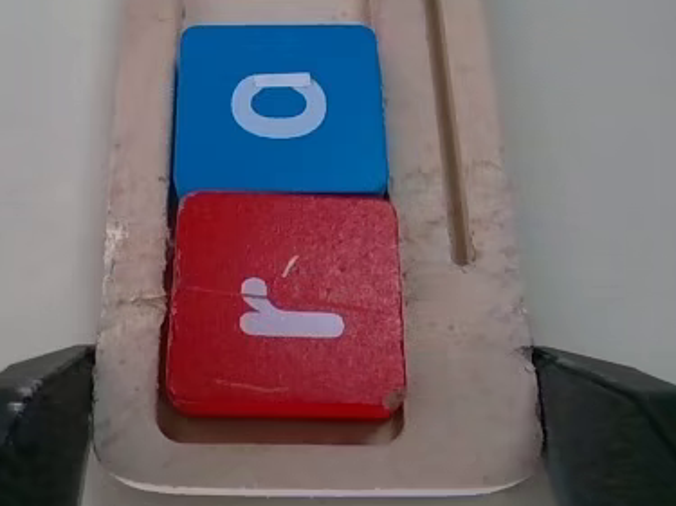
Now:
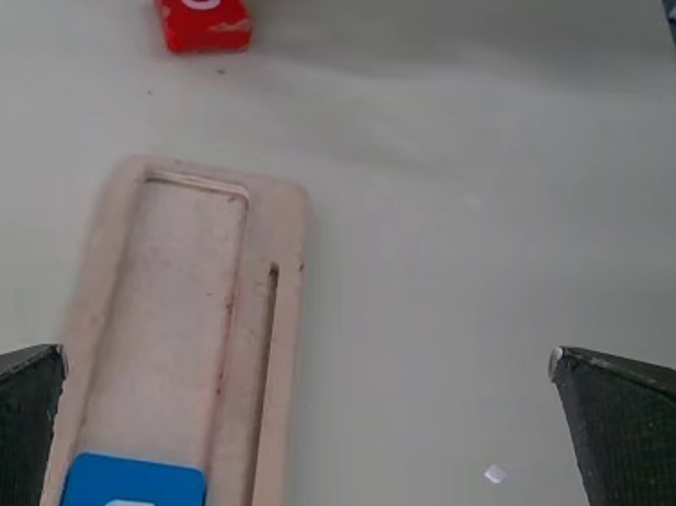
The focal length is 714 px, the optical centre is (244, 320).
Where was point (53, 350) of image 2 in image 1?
on the gripper
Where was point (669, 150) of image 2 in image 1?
out of view
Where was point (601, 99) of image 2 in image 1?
out of view
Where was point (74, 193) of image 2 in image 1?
out of view
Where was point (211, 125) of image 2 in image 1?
out of view
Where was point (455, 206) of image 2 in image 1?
out of view
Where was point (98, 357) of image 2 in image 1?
out of view
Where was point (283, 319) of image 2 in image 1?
out of view
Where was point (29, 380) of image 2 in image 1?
on the gripper
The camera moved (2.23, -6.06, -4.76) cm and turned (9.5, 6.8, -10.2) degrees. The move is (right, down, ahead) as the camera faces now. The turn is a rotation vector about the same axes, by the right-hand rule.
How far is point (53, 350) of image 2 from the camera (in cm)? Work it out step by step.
Same point in image 1: it moves with the camera, so can't triangulate
Depth by eye ≈ 9.9 cm
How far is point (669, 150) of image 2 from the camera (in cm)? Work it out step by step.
Same point in image 1: out of view, so can't triangulate
Depth by eye ≈ 26.1 cm
